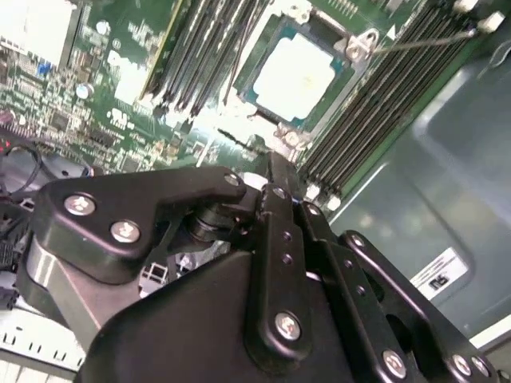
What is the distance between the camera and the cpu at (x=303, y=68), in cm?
20.6 centimeters
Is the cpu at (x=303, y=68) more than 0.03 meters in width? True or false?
True
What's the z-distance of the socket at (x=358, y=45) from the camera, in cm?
20.0 centimeters
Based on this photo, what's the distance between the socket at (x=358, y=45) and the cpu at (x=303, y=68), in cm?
3.7 centimeters
